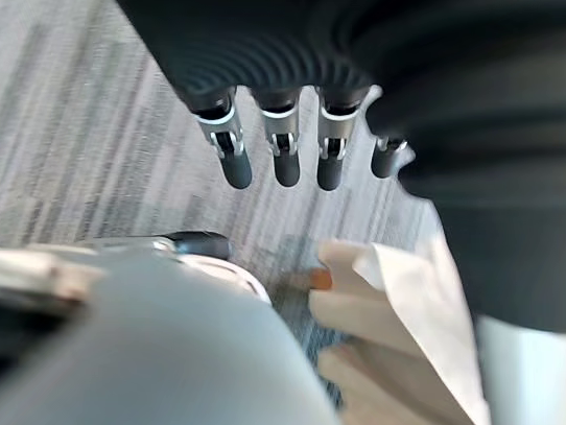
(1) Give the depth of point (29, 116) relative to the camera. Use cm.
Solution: About 56.4cm.
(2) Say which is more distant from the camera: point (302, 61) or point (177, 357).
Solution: Point (177, 357).
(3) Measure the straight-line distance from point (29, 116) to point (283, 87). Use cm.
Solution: About 65.9cm.
